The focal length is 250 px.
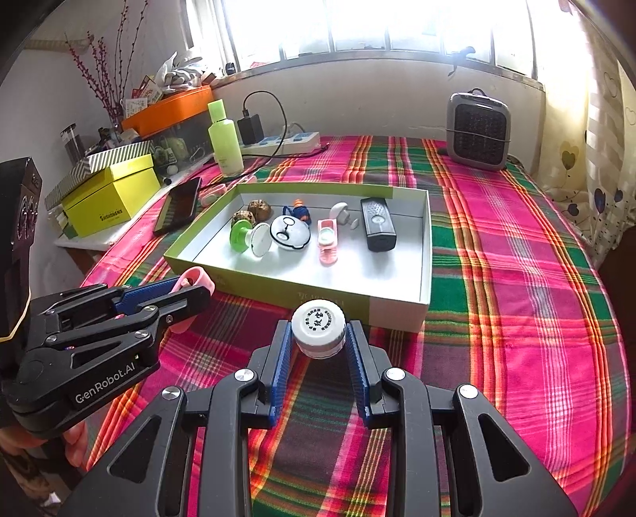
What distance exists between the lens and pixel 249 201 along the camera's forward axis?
12.56 inches

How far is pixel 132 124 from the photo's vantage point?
45.7 centimetres

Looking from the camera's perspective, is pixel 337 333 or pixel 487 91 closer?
pixel 337 333

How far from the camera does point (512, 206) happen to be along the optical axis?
0.253m

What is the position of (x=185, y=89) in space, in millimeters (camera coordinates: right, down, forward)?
(-331, -449, 431)

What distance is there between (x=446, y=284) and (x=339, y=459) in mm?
156

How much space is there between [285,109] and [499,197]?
1.869 ft

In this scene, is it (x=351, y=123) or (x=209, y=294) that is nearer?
(x=209, y=294)

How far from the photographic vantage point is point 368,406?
69mm

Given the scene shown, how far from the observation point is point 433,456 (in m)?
0.042

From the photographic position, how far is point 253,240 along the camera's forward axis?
8.77 inches

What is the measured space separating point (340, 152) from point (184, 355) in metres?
0.428

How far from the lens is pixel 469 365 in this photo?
0.134 m

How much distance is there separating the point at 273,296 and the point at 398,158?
34.7 centimetres

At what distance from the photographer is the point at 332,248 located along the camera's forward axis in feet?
0.733

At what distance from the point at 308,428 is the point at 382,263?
14.8 centimetres

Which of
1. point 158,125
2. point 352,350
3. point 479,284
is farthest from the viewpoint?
point 158,125

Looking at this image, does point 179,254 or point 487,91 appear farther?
point 487,91

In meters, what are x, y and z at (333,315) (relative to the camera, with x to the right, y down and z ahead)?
(0.009, 0.024, 0.121)

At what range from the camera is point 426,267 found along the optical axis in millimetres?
180

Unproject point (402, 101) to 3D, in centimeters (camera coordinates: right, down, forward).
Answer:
(21.6, -41.2, 47.8)

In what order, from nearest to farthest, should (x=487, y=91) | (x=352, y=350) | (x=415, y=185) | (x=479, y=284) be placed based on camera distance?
(x=352, y=350) → (x=479, y=284) → (x=415, y=185) → (x=487, y=91)

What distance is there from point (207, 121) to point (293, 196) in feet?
1.779
